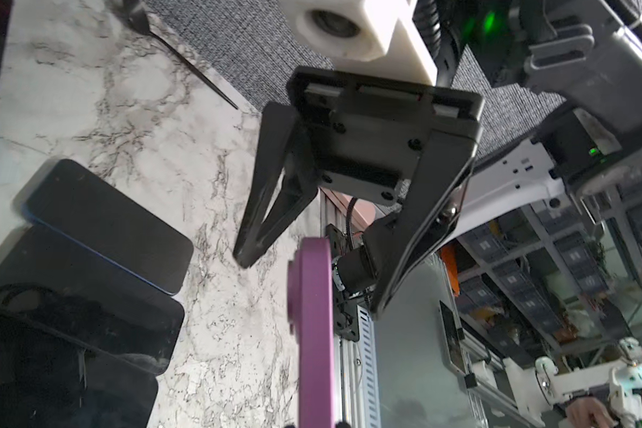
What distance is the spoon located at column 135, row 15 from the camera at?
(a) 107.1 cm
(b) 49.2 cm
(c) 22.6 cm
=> (b) 49.2 cm
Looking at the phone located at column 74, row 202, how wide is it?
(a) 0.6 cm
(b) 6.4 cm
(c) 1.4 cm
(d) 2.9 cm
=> (b) 6.4 cm
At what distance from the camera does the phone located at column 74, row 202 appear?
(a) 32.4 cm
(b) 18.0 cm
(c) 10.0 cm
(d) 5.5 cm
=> (a) 32.4 cm
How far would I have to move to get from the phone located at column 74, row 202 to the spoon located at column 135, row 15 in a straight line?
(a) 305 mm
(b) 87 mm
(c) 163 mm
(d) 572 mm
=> (a) 305 mm
